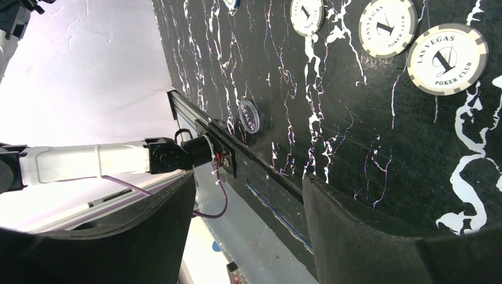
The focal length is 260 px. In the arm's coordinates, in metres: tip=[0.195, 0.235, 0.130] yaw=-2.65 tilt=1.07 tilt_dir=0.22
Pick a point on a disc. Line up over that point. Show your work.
Disc: at (449, 51)
Going straight down, the gripper lands at: (380, 123)
Gap right in the image ≈ 0.026 m
Gap up in the image ≈ 0.062 m
Image right, in the arm's axes = (cos(yaw), sin(yaw)) = (cos(-2.65), sin(-2.65)) = (-0.882, -0.472)
Image up, in the arm's axes = (-sin(yaw), cos(yaw)) = (0.472, -0.882)
Move = gap right · image right + gap up · image up = 0.026 · (-0.882, -0.472) + 0.062 · (0.472, -0.882) = (0.006, -0.067) m
Target = tip + move = (0.195, 0.235) + (0.006, -0.067) = (0.201, 0.168) m
Distance to move = √(0.006² + (-0.067)²) = 0.067 m
Lined up already (within 0.02 m)? 0.067 ≥ 0.02, so no
